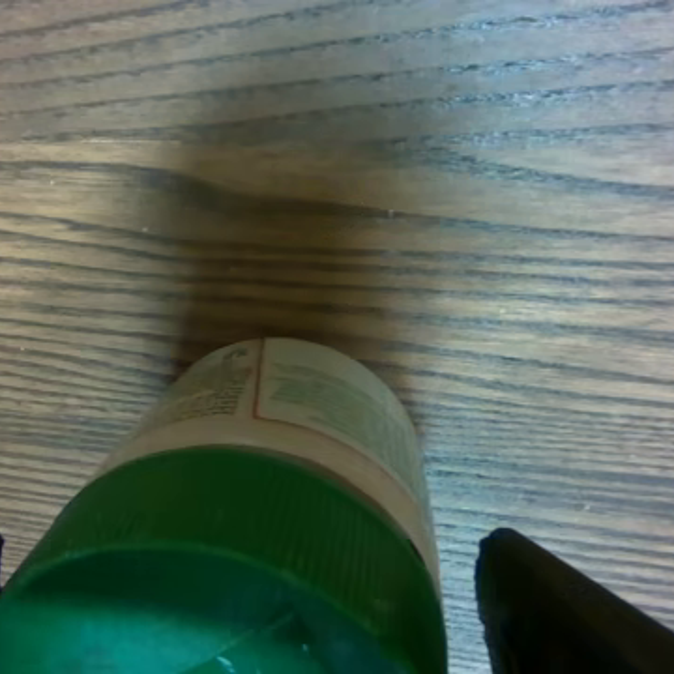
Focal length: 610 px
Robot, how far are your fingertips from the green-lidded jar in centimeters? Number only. 3.0
